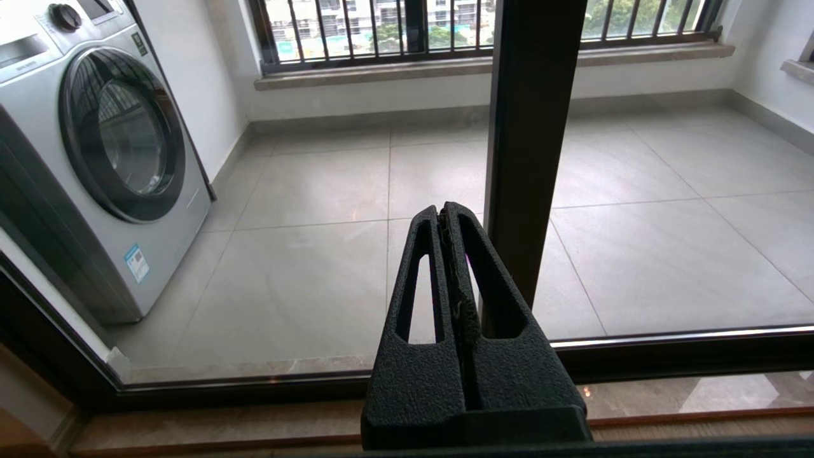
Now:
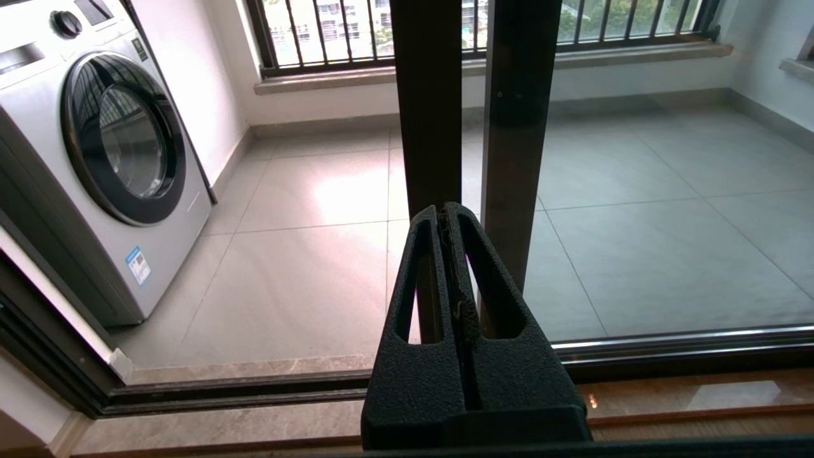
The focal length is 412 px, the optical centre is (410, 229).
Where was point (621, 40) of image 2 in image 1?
[623, 39]
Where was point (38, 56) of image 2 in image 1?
[36, 50]
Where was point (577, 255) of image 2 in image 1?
[577, 255]
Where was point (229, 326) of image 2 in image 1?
[228, 324]
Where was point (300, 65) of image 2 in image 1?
[301, 61]
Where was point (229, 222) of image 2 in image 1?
[228, 220]
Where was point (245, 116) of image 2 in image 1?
[245, 111]
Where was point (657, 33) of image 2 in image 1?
[660, 33]
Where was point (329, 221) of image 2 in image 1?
[329, 219]
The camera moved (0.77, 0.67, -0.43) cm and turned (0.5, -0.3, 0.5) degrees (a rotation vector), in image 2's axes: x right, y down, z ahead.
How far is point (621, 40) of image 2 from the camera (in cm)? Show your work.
Same point in image 1: (623, 39)
Lens distortion: small
With the camera's turn undone = (623, 39) rotated by (-0.5, 0.3, -0.5) degrees = (623, 41)
Parallax in x = 623 - 621 = 2 px, too small to triangulate
Depth: about 216.6 cm
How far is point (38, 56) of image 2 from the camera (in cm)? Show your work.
Same point in image 1: (36, 50)
Lens distortion: small
With the camera's turn undone = (36, 50) rotated by (-0.5, 0.3, -0.5) degrees = (40, 58)
Parallax in x = 40 - 38 = 2 px, too small to triangulate
Depth: about 91.9 cm
